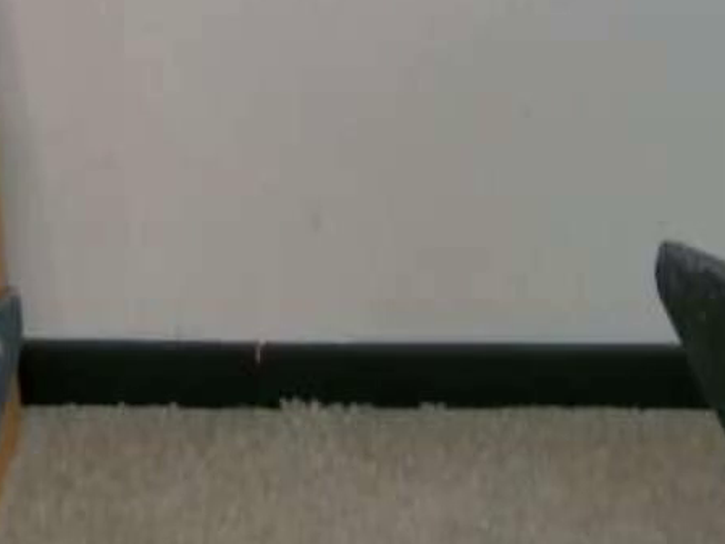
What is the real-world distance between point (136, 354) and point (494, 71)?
0.38m

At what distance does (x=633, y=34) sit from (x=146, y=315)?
464 millimetres

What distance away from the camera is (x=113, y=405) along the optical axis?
29.37 inches

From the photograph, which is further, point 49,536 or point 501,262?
point 501,262

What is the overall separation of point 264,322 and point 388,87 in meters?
0.20

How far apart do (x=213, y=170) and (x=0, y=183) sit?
186mm

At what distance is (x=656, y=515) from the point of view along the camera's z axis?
0.71m

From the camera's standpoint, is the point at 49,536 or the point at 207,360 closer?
the point at 49,536

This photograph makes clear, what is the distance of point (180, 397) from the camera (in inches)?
29.68

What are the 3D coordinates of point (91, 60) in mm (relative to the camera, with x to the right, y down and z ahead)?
(-225, -132, 630)

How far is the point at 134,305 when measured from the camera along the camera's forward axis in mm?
717

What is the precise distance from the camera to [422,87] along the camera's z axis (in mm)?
673

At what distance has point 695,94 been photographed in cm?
70.3

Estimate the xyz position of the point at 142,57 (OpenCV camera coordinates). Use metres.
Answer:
(-0.182, -0.134, 0.635)

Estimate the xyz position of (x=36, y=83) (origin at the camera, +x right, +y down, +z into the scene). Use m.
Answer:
(-0.273, -0.119, 0.632)

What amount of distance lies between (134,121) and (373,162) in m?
0.21

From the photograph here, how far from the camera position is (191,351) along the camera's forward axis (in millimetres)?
737

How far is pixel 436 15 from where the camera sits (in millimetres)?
652

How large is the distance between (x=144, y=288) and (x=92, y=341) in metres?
0.07

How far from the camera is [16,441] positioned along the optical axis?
69.5cm
